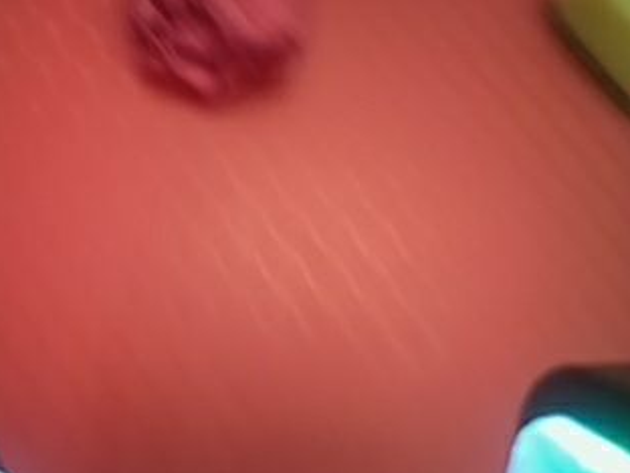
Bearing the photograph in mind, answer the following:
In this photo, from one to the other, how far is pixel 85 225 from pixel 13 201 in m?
0.020

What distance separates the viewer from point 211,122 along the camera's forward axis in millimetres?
176

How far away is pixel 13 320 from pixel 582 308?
5.84 inches

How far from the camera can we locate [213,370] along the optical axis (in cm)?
16.7

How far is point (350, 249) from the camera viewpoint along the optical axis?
0.175 m

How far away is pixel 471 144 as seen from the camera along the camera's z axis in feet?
0.600

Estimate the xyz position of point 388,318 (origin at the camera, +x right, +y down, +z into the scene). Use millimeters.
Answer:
(19, 21, 174)

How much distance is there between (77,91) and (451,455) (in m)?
0.136

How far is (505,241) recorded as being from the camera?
0.180m

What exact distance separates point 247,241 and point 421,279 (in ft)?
0.152

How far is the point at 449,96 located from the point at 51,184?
4.29 inches

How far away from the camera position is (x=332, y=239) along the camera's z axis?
0.175 meters

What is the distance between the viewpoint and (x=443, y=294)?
17.6cm

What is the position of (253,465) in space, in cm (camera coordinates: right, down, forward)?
(-1.5, 5.7, 16.4)

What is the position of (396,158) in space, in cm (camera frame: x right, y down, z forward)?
(2.2, -2.1, 18.0)

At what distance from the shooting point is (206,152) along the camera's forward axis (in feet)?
0.572

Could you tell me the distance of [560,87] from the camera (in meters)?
0.188
